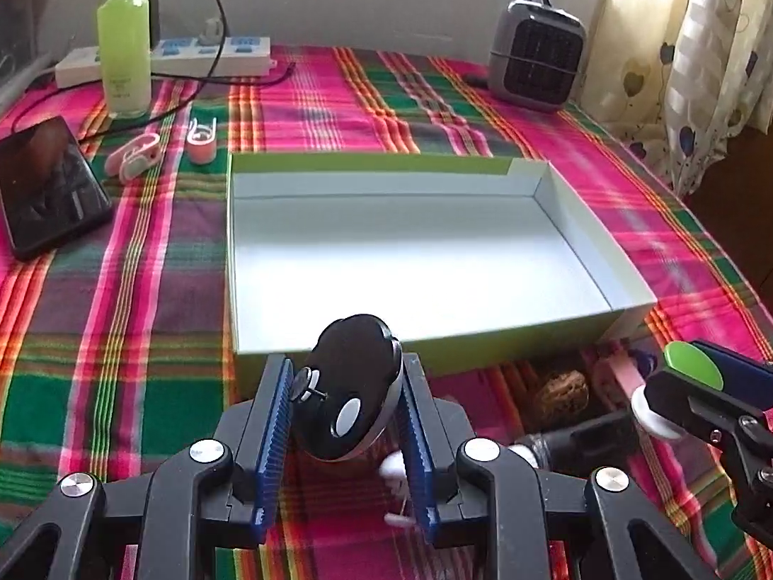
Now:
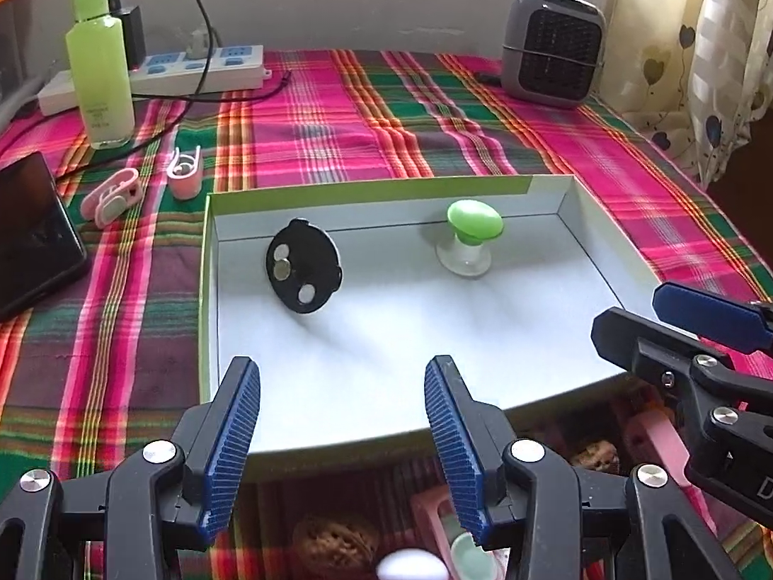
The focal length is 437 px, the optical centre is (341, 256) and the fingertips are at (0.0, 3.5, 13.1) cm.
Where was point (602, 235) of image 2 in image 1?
[572, 213]
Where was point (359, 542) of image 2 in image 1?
[363, 443]
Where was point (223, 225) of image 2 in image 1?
[240, 183]
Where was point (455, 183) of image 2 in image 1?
[444, 161]
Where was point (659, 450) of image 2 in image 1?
[626, 390]
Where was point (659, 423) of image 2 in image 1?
[625, 366]
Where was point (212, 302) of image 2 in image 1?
[232, 246]
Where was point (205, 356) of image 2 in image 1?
[228, 294]
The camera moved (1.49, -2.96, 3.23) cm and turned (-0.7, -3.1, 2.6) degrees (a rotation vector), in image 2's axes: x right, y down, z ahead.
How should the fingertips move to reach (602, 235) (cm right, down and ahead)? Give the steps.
Match in image 1: (572, 213)
Lens distortion: too large to triangulate
Depth ≈ 24.3 cm
Right of the camera ≈ 16.7 cm
Down from the camera ≈ -1.3 cm
Offset = (right, down, depth) - fingertips = (16.7, -1.3, 24.3) - (0.0, 3.5, 13.1) = (16.7, -4.8, 11.2) cm
Between the fingers? no
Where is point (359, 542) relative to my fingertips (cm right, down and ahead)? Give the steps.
Match in image 1: (363, 443)
Lens distortion: too large to triangulate
Depth ≈ 12.3 cm
Right of the camera ≈ 0.6 cm
Down from the camera ≈ 9.5 cm
Offset = (right, down, depth) - fingertips = (0.6, 9.5, 12.3) - (0.0, 3.5, 13.1) = (0.6, 6.0, -0.8) cm
Between the fingers? no
